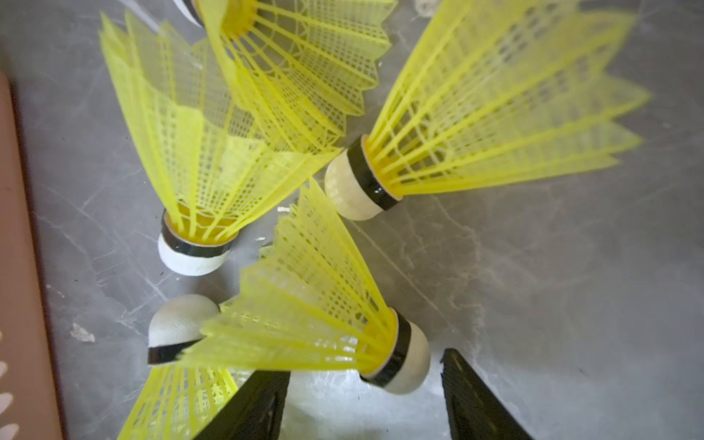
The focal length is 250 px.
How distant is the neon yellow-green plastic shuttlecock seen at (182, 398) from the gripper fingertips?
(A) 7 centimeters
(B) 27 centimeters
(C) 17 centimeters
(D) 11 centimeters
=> A
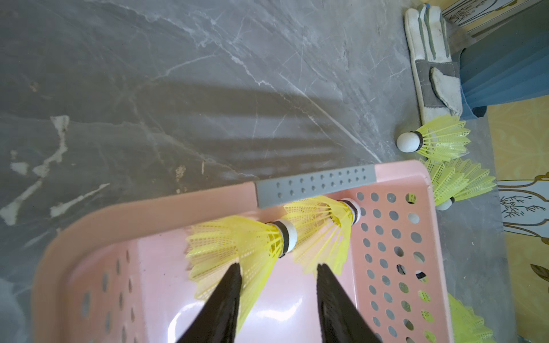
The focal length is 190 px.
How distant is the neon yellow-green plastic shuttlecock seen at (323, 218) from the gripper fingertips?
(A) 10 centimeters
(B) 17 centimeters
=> A
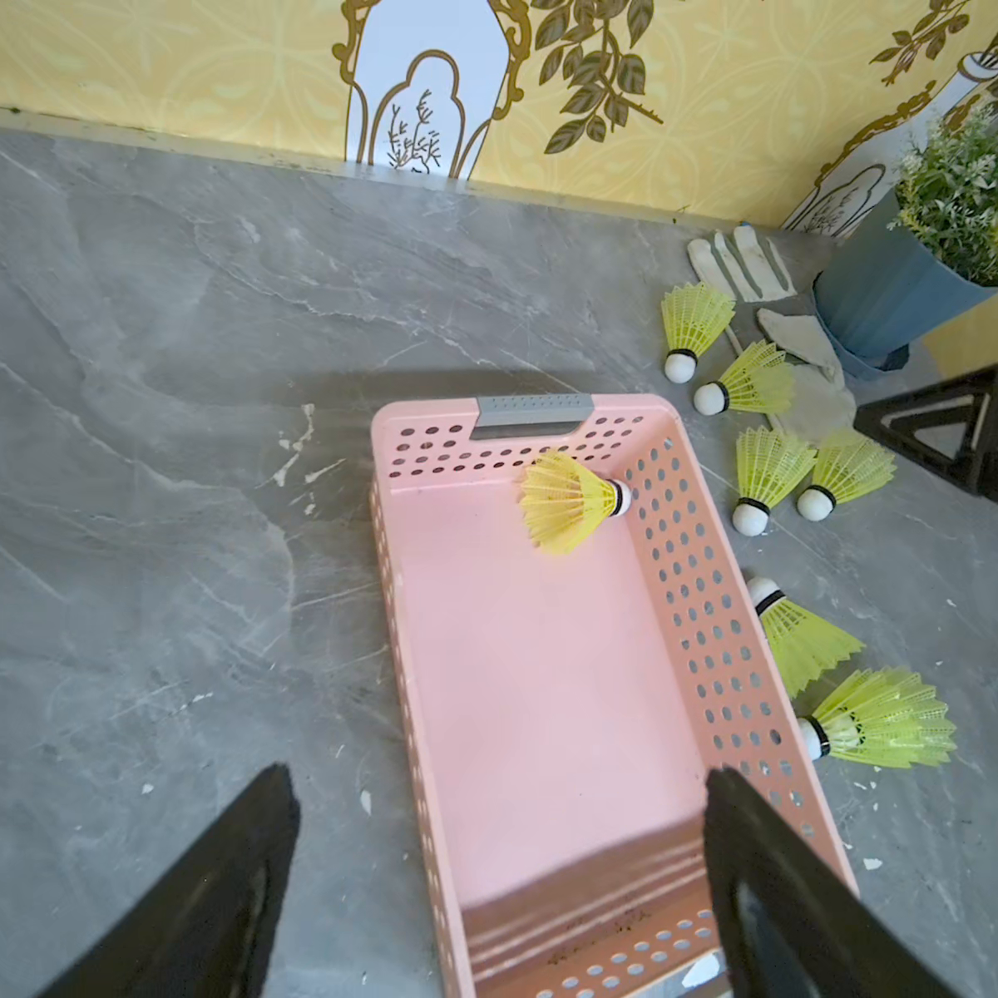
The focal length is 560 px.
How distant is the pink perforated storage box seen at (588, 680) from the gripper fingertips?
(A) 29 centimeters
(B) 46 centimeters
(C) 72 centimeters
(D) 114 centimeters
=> A
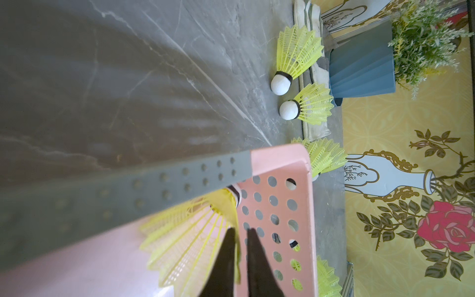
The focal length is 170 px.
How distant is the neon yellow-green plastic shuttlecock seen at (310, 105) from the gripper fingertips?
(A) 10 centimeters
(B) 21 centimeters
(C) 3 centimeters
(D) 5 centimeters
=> B
